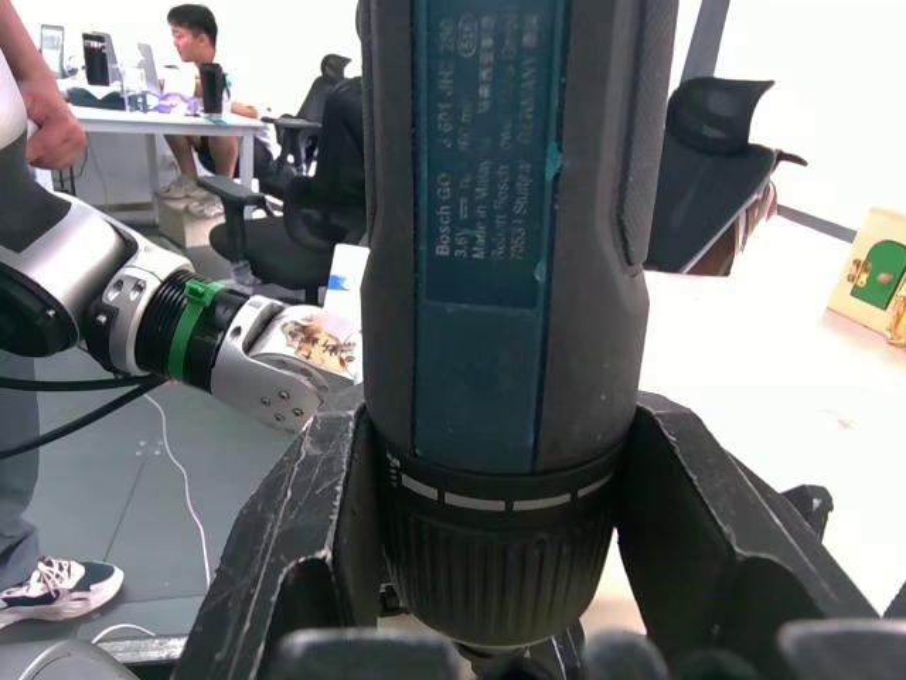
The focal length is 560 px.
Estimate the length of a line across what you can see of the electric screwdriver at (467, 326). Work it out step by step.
True size ≈ 3.5 cm
Opposite edges: (364, 326), (644, 326)
Size in pixels = 644 - 364 = 280 px
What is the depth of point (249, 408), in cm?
27.8
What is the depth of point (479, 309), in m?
0.064
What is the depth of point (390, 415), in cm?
7.2
